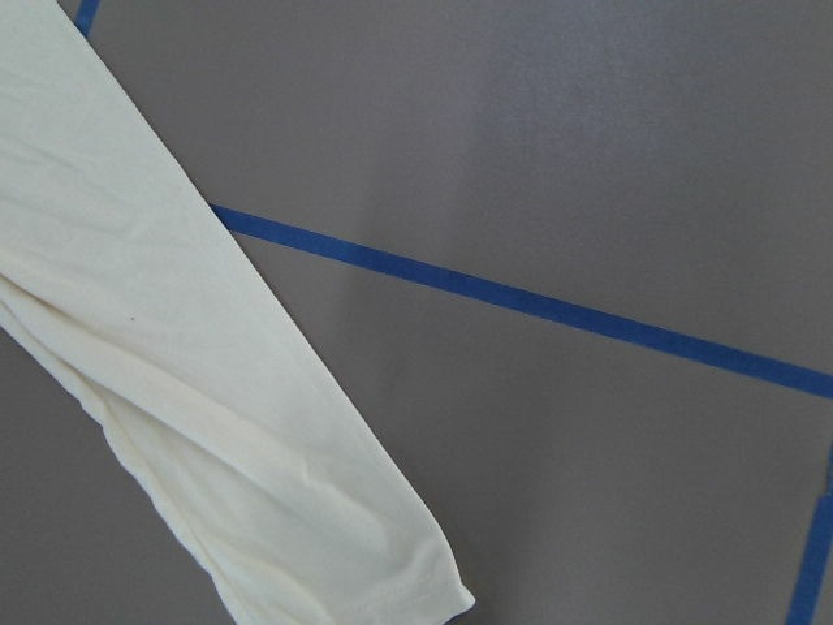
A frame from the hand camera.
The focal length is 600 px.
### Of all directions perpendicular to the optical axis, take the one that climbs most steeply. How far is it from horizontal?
9 deg

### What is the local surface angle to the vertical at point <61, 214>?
88 deg

